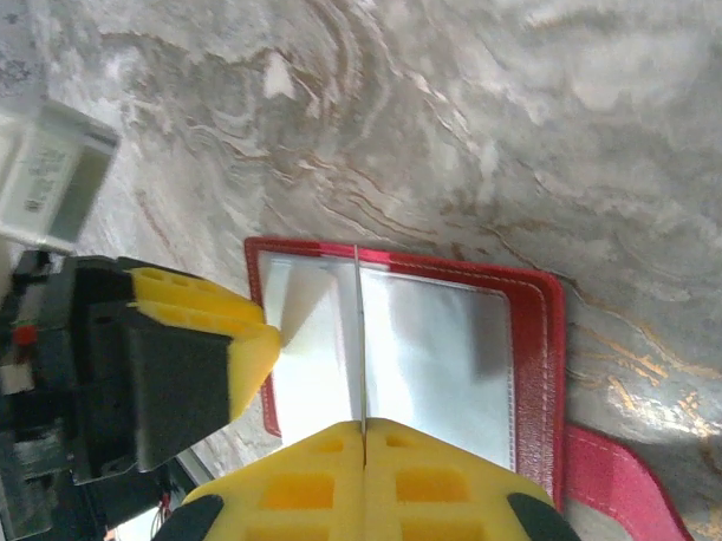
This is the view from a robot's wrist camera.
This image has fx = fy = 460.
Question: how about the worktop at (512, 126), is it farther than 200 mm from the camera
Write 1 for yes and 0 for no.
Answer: 0

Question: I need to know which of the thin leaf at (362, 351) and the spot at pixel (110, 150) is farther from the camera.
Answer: thin leaf at (362, 351)

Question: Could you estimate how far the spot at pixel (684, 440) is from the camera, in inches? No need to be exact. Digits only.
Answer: 4

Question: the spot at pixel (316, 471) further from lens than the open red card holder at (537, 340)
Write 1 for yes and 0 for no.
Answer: 0

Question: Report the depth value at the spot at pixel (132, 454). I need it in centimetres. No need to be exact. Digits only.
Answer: 17

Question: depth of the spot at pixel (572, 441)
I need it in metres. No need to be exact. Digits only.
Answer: 0.12

